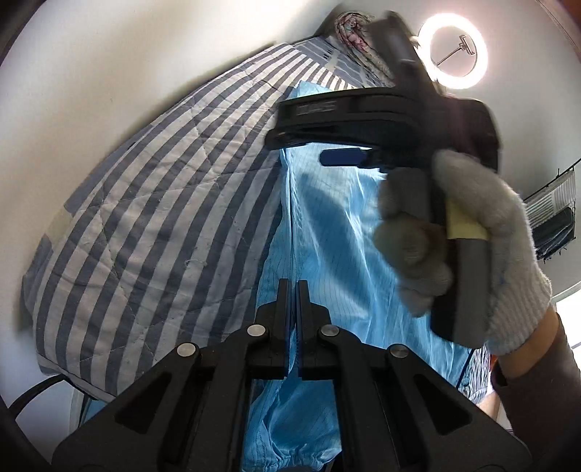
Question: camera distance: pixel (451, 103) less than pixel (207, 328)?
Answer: yes

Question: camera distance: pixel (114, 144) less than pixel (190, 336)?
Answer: no

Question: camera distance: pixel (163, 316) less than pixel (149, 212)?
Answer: yes

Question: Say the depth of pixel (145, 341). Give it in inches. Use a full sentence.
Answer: The picture puts pixel (145, 341) at a depth of 4.9in.

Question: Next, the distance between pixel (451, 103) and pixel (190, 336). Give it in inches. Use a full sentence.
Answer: The real-world distance between pixel (451, 103) and pixel (190, 336) is approximately 8.6in.

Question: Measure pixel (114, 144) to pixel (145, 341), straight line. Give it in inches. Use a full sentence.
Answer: As the crow flies, pixel (114, 144) to pixel (145, 341) is 8.1in.

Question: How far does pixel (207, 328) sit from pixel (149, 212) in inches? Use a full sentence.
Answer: A straight line from pixel (149, 212) to pixel (207, 328) would be 4.2in long.

